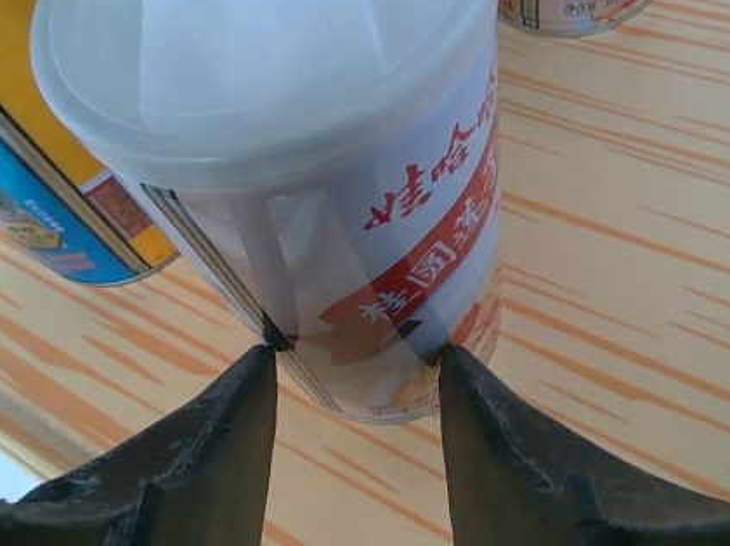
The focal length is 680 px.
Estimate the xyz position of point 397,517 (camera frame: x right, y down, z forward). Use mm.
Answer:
(8, 61, 168)

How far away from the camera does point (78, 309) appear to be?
214 mm

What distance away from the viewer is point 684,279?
181 millimetres

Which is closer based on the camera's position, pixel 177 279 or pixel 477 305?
pixel 477 305

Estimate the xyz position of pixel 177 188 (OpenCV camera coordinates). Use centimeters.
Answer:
(-2.3, -1.0, 8.2)

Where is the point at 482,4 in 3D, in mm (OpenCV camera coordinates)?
(14, -32, 81)

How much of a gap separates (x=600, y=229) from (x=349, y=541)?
109 millimetres

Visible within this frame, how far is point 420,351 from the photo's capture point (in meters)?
0.140

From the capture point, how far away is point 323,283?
10.5 cm

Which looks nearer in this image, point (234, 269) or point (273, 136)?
point (273, 136)

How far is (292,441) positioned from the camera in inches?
7.16

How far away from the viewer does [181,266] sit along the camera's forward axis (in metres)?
0.216

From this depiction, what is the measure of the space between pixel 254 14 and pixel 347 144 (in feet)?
0.069

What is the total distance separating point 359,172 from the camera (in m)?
0.083

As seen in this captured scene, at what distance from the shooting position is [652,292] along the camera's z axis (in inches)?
7.14

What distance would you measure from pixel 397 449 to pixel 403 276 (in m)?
0.079

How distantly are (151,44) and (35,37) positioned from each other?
2.0 centimetres

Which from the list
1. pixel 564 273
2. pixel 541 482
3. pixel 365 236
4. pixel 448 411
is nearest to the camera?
pixel 541 482

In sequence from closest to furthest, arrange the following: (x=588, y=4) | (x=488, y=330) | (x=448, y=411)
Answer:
(x=448, y=411) < (x=488, y=330) < (x=588, y=4)

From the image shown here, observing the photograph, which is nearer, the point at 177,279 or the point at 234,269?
the point at 234,269

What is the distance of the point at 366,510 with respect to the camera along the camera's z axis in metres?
0.170

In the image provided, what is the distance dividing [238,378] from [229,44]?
0.059 m

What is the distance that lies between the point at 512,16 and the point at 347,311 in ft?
0.509
